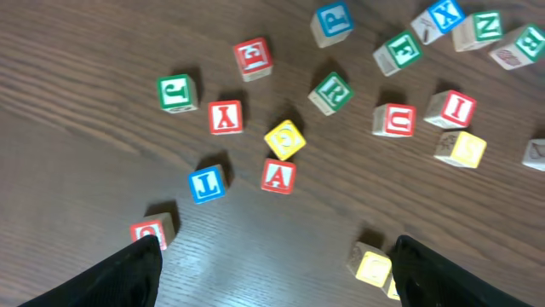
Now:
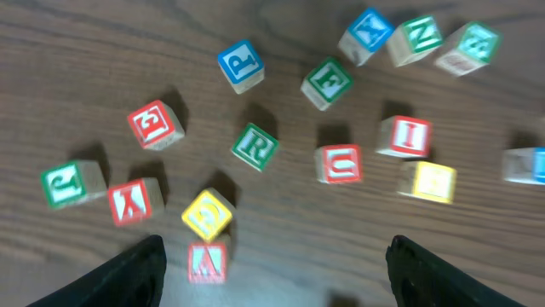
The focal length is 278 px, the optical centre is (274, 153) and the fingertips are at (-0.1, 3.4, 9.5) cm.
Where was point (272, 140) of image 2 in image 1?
[349, 90]
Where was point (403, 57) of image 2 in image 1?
[465, 43]
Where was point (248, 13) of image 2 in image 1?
out of view
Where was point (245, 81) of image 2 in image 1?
[335, 36]
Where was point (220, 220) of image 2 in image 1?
[296, 146]
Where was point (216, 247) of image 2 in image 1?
[288, 167]
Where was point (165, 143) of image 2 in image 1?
[256, 76]
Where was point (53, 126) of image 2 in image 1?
[162, 44]
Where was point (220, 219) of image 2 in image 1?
[295, 145]
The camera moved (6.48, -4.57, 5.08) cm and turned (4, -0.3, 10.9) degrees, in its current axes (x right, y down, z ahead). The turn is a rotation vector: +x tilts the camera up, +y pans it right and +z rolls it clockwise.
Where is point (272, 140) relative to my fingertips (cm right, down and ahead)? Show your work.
Same point in image 1: (349, 90)
Lens distortion: small
Without the rotation = (349, 90) rotated by (-4, 0.3, -10.9) degrees = (338, 97)
Parallax in x = 338 - 272 = 66 px
Pixels from centre = 338 - 274 = 64 px
Depth = (focal length × move right - pixels from centre × move ahead) / parallax = (278 × 6.48 - 64 × 5.08) / 66 = (1801.44 - 325.12) / 66 = 1476.32 / 66 = 22.4 cm
Right of the camera = (x - centre x) × depth / focal length = (272 - 274) × 22.4 / 278 = -0.2 cm
Down from the camera = (y - centre y) × depth / focal length = (140 - 153) × 22.4 / 278 = -1.0 cm
From the fingertips = (right, down, depth) - fingertips = (-0.2, -1.0, 22.4) - (-0.1, 3.4, 9.5) = (-0.1, -4.4, 12.9) cm
Would closing now pinch that exact spot? no
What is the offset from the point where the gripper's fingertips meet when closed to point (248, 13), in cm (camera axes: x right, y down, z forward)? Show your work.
Same point in image 1: out of view, so can't triangulate
Depth by eye ≈ 26.1 cm
Right of the camera ≈ -2.5 cm
Down from the camera ≈ -13.3 cm
From the fingertips = (right, down, depth) - fingertips = (-2.5, -13.3, 26.1) - (-0.1, 3.4, 9.5) = (-2.4, -16.7, 16.6) cm
Would closing now pinch that exact spot? no
